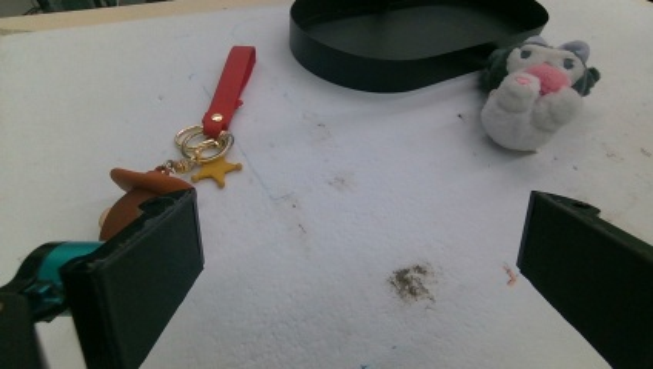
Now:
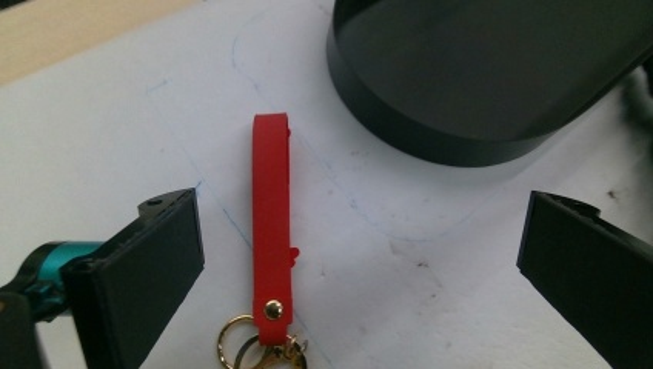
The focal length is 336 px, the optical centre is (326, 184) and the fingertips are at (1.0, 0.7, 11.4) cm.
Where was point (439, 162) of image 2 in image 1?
[349, 86]
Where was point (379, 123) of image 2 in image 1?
[313, 63]
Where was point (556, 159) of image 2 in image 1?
[427, 96]
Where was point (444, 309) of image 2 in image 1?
[328, 145]
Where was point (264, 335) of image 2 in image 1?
[207, 128]
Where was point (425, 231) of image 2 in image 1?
[328, 112]
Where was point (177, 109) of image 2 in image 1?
[191, 46]
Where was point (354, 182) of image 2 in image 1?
[289, 87]
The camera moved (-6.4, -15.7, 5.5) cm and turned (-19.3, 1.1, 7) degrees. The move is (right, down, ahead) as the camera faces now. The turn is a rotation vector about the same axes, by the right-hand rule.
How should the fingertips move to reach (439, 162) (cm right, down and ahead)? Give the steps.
In image 1: (349, 86)
Lens distortion: small
With the camera's turn undone = (349, 86) rotated by (19.3, -1.1, -7) degrees = (324, -58)
Parallax in y = -58 - 162 = -220 px
Pixels from centre = -58 - 184 = -242 px
Depth = (focal length * move down - pixels from centre * move ahead) / parallax = (336 * (-15.7) - (-242) * 5.5) / (-220) = (-5275.2 - (-1331)) / (-220) = -3944.2 / (-220) = 17.9 cm
Right of the camera = (x - centre x) * depth / focal length = (439 - 326) * 17.9 / 336 = 6.0 cm
Down from the camera = (y - centre y) * depth / focal length = (162 - 184) * 17.9 / 336 = -1.2 cm
Offset = (right, down, depth) - fingertips = (6.0, -1.2, 17.9) - (1.0, 0.7, 11.4) = (5.0, -1.9, 6.5) cm
Would closing now pinch that exact spot? no
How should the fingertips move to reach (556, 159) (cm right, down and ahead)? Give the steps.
In image 1: (427, 96)
Lens distortion: small
With the camera's turn undone = (427, 96) rotated by (19.3, -1.1, -7) degrees = (416, -56)
Parallax in y = -56 - 159 = -215 px
Pixels from centre = -56 - 184 = -240 px
Depth = (focal length * move down - pixels from centre * move ahead) / parallax = (336 * (-15.7) - (-240) * 5.5) / (-215) = (-5275.2 - (-1320)) / (-215) = -3955.2 / (-215) = 18.4 cm
Right of the camera = (x - centre x) * depth / focal length = (556 - 326) * 18.4 / 336 = 12.6 cm
Down from the camera = (y - centre y) * depth / focal length = (159 - 184) * 18.4 / 336 = -1.4 cm
Offset = (right, down, depth) - fingertips = (12.6, -1.4, 18.4) - (1.0, 0.7, 11.4) = (11.6, -2.1, 7.0) cm
Would closing now pinch that exact spot? no
